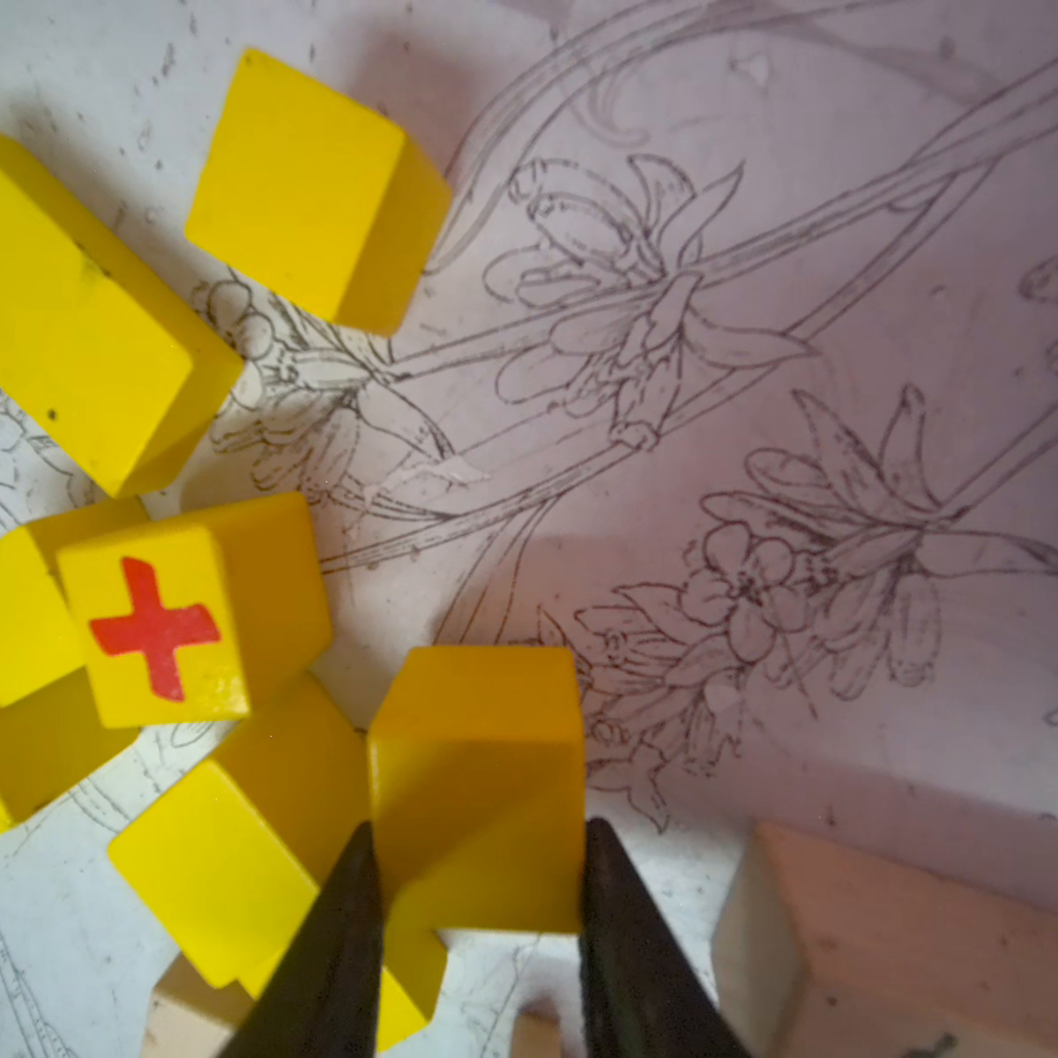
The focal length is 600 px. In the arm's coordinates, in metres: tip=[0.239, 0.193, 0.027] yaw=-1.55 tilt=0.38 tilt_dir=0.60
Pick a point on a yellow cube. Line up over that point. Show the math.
Yellow cube: pixel (473, 734)
Spot straight below the gripper: (483, 858)
Gap right in the image ≈ 0.000 m
Gap up in the image ≈ 0.024 m
Image right, in the arm's axes = (cos(yaw), sin(yaw)) = (cos(-1.55), sin(-1.55)) = (0.021, -1.000)
Image up, in the arm's axes = (-sin(yaw), cos(yaw)) = (1.000, 0.021)
Move = gap right × image right + gap up × image up = 0.000 × (0.021, -1.000) + 0.024 × (1.000, 0.021) = (0.024, 0.001) m
Target = tip + move = (0.239, 0.193) + (0.024, 0.001) = (0.263, 0.194) m
Distance to move = √(0.024² + 0.001²) = 0.024 m
Lined up to begin with (within 0.02 m)? 0.024 ≥ 0.02, so no
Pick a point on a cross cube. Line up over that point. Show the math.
Cross cube: pixel (160, 632)
Spot straight below the gripper: (483, 858)
Gap right in the image ≈ -0.048 m
Gap up in the image ≈ 0.034 m
Image right, in the arm's axes = (cos(yaw), sin(yaw)) = (cos(-1.55), sin(-1.55)) = (0.021, -1.000)
Image up, in the arm's axes = (-sin(yaw), cos(yaw)) = (1.000, 0.021)
Move = gap right × image right + gap up × image up = -0.048 × (0.021, -1.000) + 0.034 × (1.000, 0.021) = (0.033, 0.049) m
Target = tip + move = (0.239, 0.193) + (0.033, 0.049) = (0.272, 0.242) m
Distance to move = √(0.033² + 0.049²) = 0.059 m
Lined up to begin with (within 0.02 m)? 0.059 ≥ 0.02, so no
